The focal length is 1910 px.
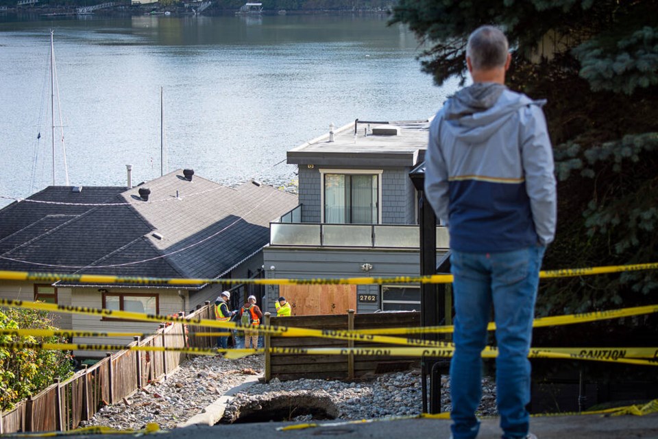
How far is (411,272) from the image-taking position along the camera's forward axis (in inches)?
2047

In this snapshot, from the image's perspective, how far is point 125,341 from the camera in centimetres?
5428

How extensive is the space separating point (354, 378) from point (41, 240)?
3098 centimetres

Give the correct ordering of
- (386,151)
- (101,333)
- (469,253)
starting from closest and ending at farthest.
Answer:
1. (469,253)
2. (101,333)
3. (386,151)

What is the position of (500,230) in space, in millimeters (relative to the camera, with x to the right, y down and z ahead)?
(852, 56, 9492)

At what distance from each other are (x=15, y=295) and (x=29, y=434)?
50382 millimetres

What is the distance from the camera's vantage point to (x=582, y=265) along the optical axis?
16.1 metres

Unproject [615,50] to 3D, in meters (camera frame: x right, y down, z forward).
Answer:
(2.23, -1.32, 14.84)

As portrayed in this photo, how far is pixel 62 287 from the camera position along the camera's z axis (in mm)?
57562

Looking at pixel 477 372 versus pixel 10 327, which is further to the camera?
pixel 10 327

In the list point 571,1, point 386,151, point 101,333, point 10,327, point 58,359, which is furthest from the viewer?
point 386,151

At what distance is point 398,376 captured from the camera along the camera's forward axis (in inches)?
1373

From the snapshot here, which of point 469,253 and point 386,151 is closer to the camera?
point 469,253

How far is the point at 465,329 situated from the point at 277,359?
27530 mm

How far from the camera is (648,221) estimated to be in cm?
1468

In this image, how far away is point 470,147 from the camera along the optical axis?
9586mm

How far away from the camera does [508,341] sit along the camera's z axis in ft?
32.2

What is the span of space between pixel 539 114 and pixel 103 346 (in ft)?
13.6

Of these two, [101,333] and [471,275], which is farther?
[101,333]

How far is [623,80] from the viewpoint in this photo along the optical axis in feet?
47.8

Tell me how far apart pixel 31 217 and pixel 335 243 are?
77.8ft

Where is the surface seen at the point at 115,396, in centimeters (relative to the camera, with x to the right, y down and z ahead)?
(-403, 334, 3597)

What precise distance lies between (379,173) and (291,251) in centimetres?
427
